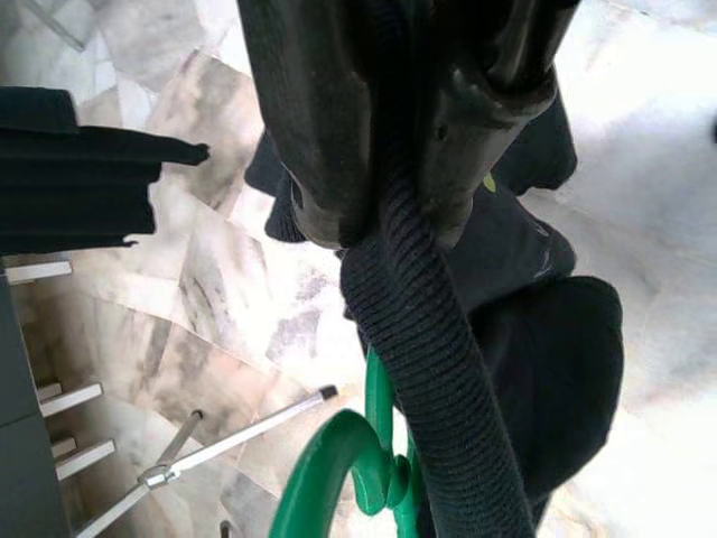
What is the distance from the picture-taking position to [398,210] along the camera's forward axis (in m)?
0.071

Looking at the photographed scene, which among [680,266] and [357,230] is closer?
[357,230]

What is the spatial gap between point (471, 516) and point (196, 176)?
41.54 inches

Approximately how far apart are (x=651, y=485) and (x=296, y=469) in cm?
81.1

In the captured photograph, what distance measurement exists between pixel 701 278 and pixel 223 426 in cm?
103.0

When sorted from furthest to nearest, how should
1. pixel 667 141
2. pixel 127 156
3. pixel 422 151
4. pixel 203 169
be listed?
pixel 203 169 → pixel 127 156 → pixel 667 141 → pixel 422 151

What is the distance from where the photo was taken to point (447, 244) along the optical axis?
3.33 inches

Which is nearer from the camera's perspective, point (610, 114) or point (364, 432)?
point (364, 432)

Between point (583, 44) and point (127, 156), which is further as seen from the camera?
point (127, 156)

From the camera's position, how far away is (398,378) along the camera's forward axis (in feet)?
0.268

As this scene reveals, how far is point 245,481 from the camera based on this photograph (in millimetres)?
1107

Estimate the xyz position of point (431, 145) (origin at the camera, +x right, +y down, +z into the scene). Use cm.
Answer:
(1.0, -1.9, 6.3)

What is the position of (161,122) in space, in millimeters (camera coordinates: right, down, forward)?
(-465, -360, 1037)

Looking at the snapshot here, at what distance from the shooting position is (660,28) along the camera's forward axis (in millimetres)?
582

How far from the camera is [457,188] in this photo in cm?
7.0

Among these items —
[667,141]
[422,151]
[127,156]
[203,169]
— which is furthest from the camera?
[203,169]

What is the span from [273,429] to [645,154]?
899 mm

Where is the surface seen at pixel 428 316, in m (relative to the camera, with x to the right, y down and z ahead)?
(0.011, 0.007, 0.074)

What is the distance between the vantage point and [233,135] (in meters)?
0.948

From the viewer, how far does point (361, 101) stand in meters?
0.058

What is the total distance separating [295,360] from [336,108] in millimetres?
944

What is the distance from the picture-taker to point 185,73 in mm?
978

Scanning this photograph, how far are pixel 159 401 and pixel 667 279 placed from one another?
1.214 meters
